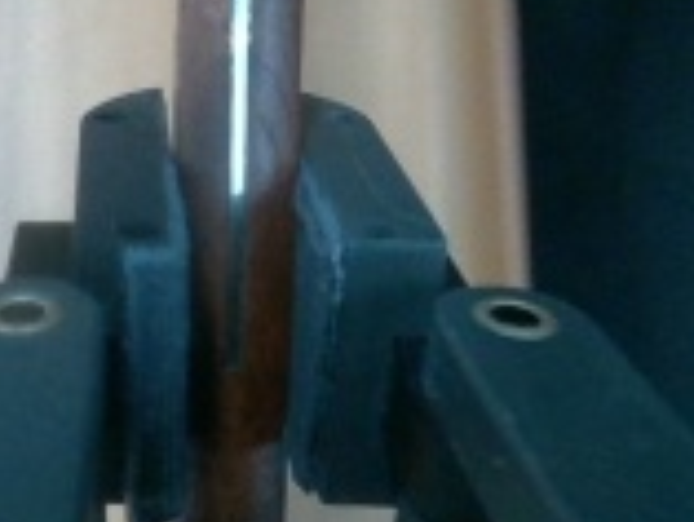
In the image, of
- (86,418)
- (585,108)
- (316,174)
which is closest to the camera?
(86,418)

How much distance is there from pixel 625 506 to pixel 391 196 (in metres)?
0.037

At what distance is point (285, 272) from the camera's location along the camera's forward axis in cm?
9.7

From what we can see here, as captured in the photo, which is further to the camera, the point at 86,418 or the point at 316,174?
the point at 316,174

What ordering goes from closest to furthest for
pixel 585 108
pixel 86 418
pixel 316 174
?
pixel 86 418 → pixel 316 174 → pixel 585 108

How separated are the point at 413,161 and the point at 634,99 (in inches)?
1.72

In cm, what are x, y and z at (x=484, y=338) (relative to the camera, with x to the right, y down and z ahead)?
(1.1, 0.6, 8.1)

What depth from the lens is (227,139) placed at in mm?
97

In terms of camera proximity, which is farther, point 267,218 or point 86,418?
point 267,218

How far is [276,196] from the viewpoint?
0.097m

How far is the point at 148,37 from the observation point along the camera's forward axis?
0.535 ft

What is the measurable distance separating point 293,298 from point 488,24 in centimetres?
9.6

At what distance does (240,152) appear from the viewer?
0.097 meters

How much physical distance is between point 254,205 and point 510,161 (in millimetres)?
84

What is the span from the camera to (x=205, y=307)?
96 millimetres

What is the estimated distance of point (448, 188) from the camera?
172mm

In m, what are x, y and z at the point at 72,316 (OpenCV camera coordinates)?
(-0.022, 0.005, 0.076)

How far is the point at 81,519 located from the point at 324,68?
0.407 ft

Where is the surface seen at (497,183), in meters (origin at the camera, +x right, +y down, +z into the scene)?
(0.024, -0.013, 0.171)

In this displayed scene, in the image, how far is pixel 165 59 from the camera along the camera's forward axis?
163mm

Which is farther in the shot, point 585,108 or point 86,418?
point 585,108

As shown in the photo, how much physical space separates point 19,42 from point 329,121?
0.251ft

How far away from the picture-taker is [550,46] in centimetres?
18.8
